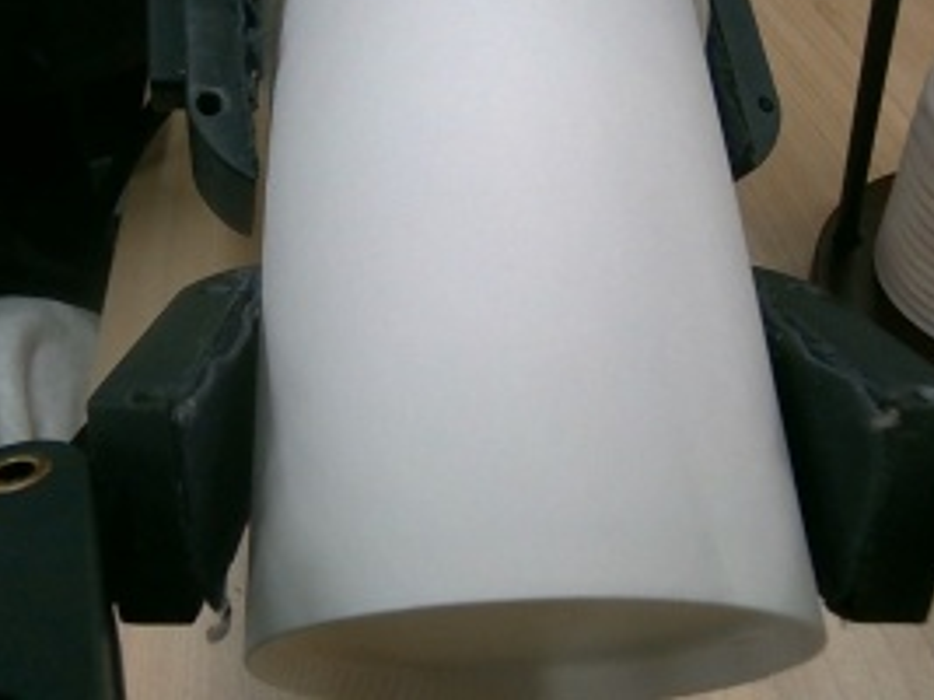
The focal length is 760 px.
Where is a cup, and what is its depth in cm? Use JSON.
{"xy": [515, 295], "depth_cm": 6.7}
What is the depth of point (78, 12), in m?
0.27
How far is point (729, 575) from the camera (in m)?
0.06
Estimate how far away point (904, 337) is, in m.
0.22
